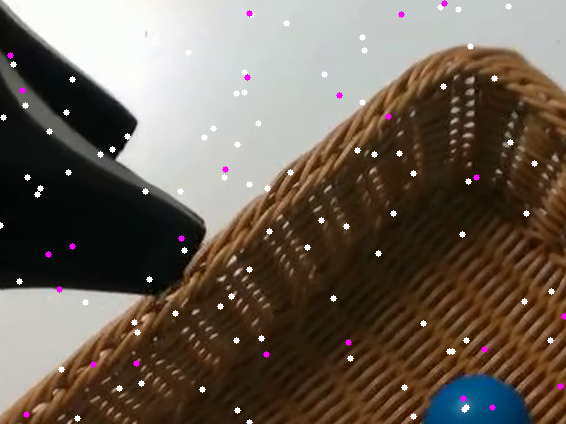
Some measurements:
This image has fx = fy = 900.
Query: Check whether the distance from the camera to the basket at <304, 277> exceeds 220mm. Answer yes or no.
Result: Yes
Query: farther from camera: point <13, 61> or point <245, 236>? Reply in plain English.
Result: That's point <245, 236>.
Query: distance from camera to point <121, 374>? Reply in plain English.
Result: 374mm or so.
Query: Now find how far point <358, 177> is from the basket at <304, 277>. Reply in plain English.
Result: I'd say 53mm.
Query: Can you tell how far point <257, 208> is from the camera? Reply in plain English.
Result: Its depth is about 380mm.
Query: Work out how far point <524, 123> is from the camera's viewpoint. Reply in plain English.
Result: Maybe 393mm.
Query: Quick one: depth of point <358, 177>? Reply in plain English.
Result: 401mm.
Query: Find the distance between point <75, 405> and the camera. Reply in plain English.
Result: Maybe 367mm.
